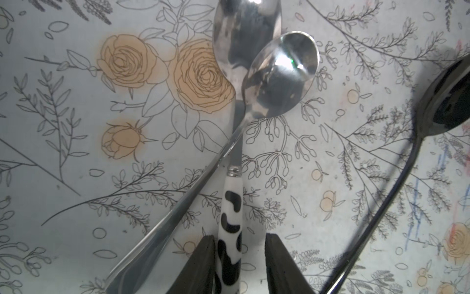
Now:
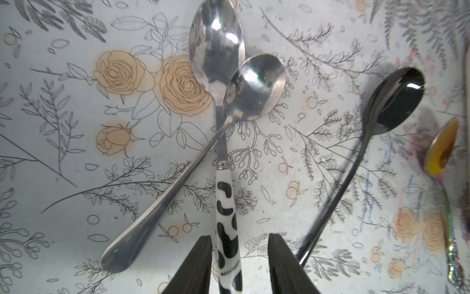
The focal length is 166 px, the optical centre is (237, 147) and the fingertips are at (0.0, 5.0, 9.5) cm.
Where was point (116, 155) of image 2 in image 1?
[125, 159]
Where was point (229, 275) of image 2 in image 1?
out of view
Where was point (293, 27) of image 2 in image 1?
[333, 4]
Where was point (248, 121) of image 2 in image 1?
[276, 118]
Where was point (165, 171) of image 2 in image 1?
[181, 178]
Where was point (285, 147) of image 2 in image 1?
[320, 150]
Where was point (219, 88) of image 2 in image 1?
[241, 76]
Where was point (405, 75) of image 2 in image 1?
out of view
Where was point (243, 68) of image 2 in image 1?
[267, 50]
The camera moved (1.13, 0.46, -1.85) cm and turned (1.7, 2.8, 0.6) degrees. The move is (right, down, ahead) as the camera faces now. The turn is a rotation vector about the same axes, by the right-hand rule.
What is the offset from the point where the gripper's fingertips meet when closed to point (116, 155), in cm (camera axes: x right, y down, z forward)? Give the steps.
In image 1: (125, 159)
Lens distortion: small
Corrected for the turn = (125, 159) rotated by (-1.7, -2.8, -0.6) degrees = (113, 166)
Disparity in y = 166 - 155 = 11 px
Pixels from centre = 166 - 147 = 19 px
Depth = (focal length * move down - pixels from centre * move ahead) / disparity = (166 * 0.46 - 19 * (-1.85)) / 11 = (76.36 - (-35.15)) / 11 = 111.51 / 11 = 10.1 cm
Right of the camera = (x - centre x) * depth / focal length = (116 - 237) * 10.1 / 166 = -7.4 cm
Down from the camera = (y - centre y) * depth / focal length = (155 - 147) * 10.1 / 166 = 0.5 cm
Offset = (right, down, depth) - fingertips = (-7.4, 0.5, 10.1) - (0.0, 5.0, 9.5) = (-7.4, -4.5, 0.6) cm
Between the fingers? no
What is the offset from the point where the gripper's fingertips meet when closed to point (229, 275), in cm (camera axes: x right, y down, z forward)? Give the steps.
In image 1: out of view, so can't triangulate
Depth by eye ≈ 10.4 cm
Right of the camera ≈ -0.5 cm
Down from the camera ≈ 7.5 cm
Offset = (right, down, depth) - fingertips = (-0.5, 7.5, 10.4) - (0.0, 5.0, 9.5) = (-0.5, 2.5, 0.9) cm
Between the fingers? no
